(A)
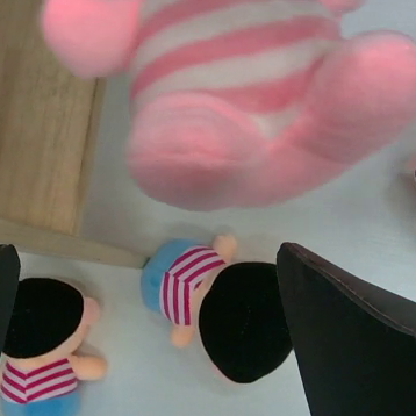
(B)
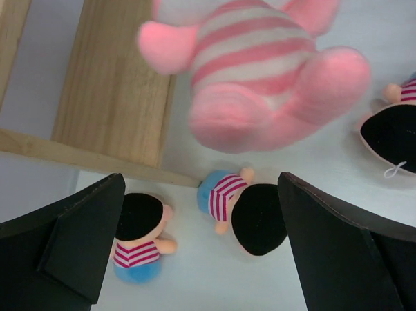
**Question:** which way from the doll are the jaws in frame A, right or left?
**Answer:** right

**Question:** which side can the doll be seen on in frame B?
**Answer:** left

